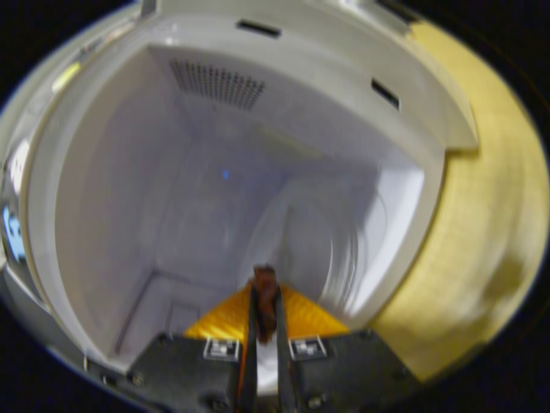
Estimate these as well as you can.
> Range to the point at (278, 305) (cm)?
10.4 cm
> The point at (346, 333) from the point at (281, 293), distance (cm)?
6.6 cm
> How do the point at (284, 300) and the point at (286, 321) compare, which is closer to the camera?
the point at (286, 321)
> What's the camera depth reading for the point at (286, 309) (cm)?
10.0 cm
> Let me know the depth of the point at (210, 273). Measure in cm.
33.2 cm
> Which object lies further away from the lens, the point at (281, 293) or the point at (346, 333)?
the point at (281, 293)
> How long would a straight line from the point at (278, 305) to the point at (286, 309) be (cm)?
0.7 cm
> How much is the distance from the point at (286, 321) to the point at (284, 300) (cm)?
2.6 cm
